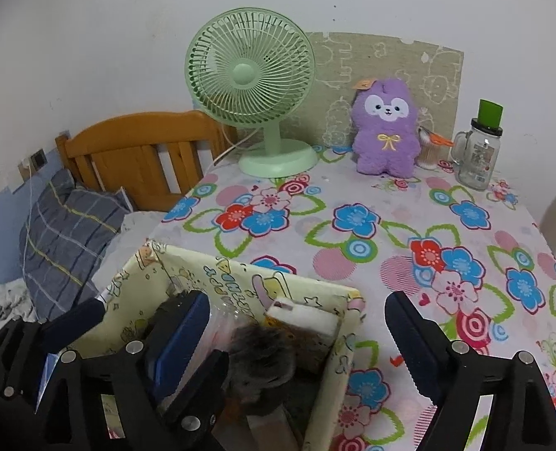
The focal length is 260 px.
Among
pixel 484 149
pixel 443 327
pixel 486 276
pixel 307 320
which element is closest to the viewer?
pixel 307 320

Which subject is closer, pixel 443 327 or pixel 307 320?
pixel 307 320

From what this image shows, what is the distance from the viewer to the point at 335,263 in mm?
310

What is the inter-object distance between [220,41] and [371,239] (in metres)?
0.379

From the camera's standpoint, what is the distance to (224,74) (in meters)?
0.345

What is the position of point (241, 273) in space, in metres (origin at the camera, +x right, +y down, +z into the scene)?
(-0.028, 0.036, 0.191)

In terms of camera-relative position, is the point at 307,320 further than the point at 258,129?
No

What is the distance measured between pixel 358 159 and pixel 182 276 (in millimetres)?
398

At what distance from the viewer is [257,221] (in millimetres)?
392

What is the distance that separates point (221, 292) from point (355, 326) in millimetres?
118

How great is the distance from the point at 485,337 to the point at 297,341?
21.7cm

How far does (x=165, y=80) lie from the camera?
59.2 cm

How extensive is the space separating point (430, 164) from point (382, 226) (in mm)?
257

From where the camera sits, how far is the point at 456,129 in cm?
47.6

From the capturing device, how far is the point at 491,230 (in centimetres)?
31.7

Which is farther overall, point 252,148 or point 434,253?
point 252,148

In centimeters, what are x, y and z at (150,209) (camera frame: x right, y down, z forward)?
(-48.9, -5.9, 89.6)

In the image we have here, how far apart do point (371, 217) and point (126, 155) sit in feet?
2.697

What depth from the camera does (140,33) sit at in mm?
505

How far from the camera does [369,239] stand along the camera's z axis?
1.110 ft

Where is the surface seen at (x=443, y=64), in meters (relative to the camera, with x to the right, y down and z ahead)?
(0.359, -0.362, 0.396)

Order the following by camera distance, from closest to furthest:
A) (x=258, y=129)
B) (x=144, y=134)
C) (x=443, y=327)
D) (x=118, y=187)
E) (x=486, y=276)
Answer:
1. (x=443, y=327)
2. (x=486, y=276)
3. (x=258, y=129)
4. (x=144, y=134)
5. (x=118, y=187)

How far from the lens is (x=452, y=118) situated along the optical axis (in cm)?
46.5
